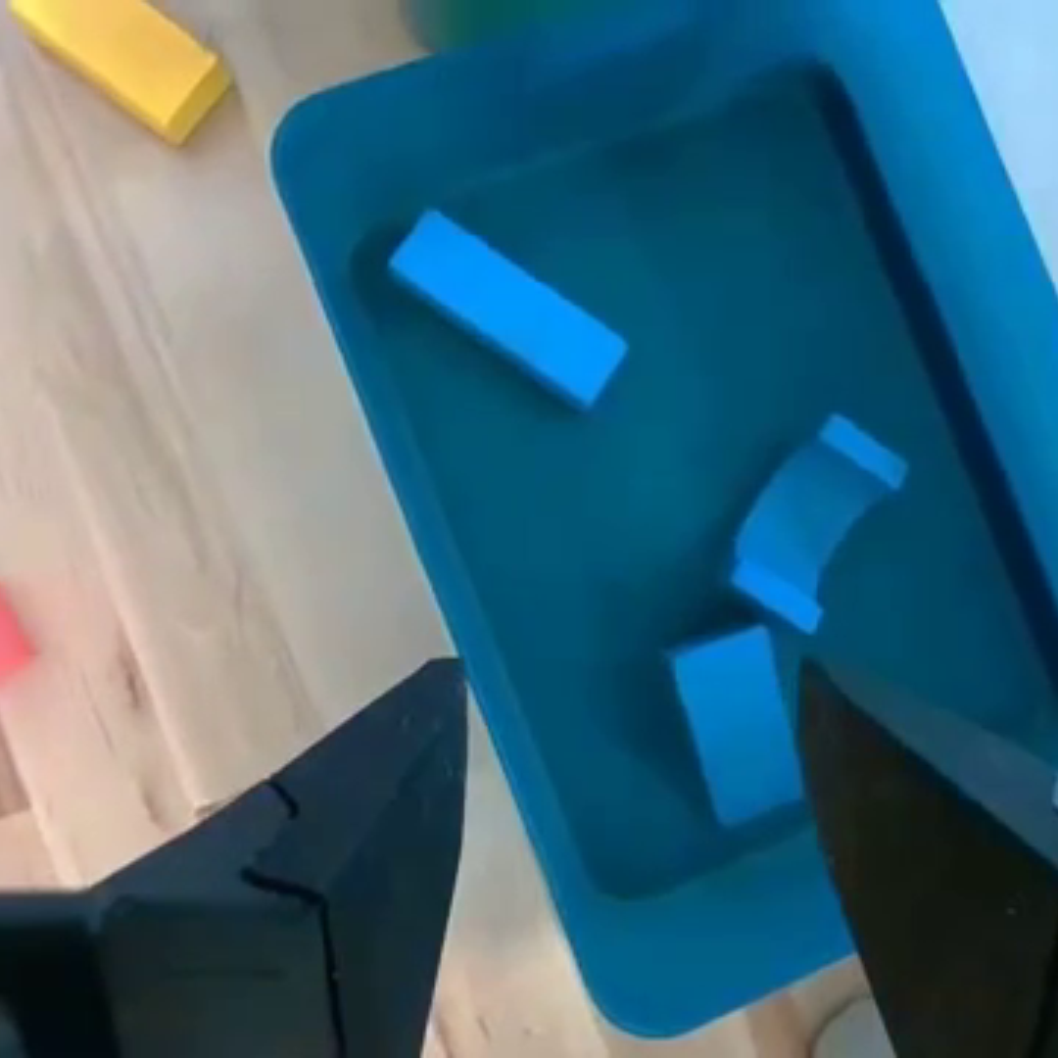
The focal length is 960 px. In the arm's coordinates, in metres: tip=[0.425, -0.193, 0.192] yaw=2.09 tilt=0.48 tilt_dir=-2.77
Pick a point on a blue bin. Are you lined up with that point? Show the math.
Blue bin: pixel (977, 559)
Spot straight below the gripper: (536, 663)
Offset right in the picture ~ 0.147 m
Offset up in the picture ~ 0.034 m
Picture right, in the arm's axes = (cos(yaw), sin(yaw)) = (cos(2.09), sin(2.09)) = (-0.496, 0.868)
Picture up, in the arm's axes = (-sin(yaw), cos(yaw)) = (-0.868, -0.496)
Move = offset right * picture right + offset up * picture up = 0.147 * (-0.496, 0.868) + 0.034 * (-0.868, -0.496) = (-0.102, 0.111) m
Target = tip + move = (0.425, -0.193) + (-0.102, 0.111) = (0.323, -0.082) m
Length of the move = sqrt((-0.102)**2 + 0.111**2) = 0.151 m
Lined up (within 0.02 m)? 0.151 >= 0.02, so no
